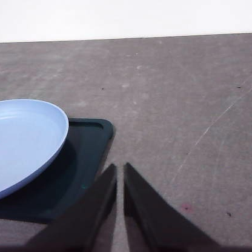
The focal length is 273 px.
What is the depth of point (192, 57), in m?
0.57
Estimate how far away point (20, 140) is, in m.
0.35
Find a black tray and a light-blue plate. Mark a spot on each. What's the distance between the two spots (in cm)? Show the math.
Black tray: pixel (80, 166), depth ≈ 30.8 cm
Light-blue plate: pixel (11, 149), depth ≈ 34.0 cm
Gap across the image ≈ 9.1 cm
Depth gap = 34.0 - 30.8 = 3.2 cm
Distance = √(gap across the image² + depth gap²) = √(9.1² + 3.2²) = 9.6 cm
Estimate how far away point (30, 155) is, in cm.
32.6
